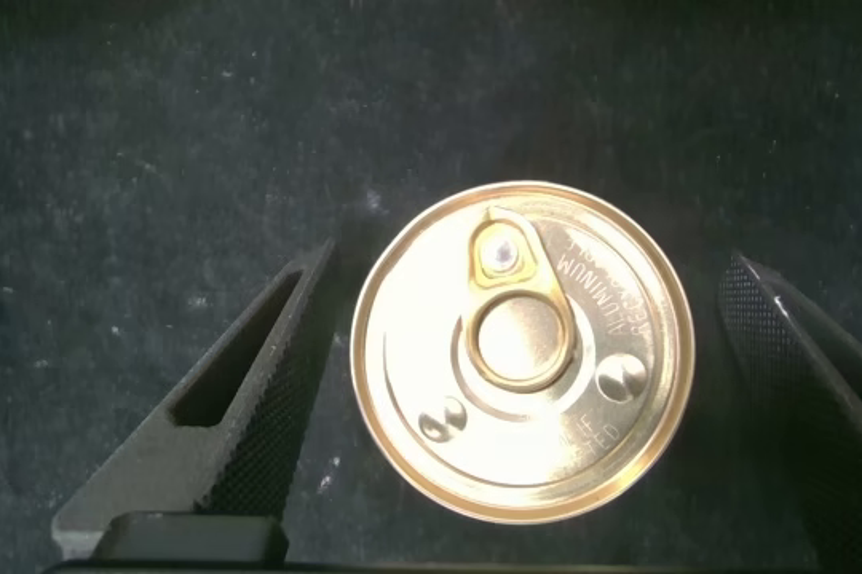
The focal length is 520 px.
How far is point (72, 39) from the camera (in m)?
0.131
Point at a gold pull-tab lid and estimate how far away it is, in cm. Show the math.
Position in the image: (517, 316)
Opposite edges: (518, 214), (518, 391)
Apparent span = 391 - 214 = 177 px
Physical span: about 3.4 cm
Depth = focal length * physical span / apparent span = 520 * 3.4 / 177 = 10.0 cm
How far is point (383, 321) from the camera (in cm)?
10.1
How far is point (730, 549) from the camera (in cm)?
13.9
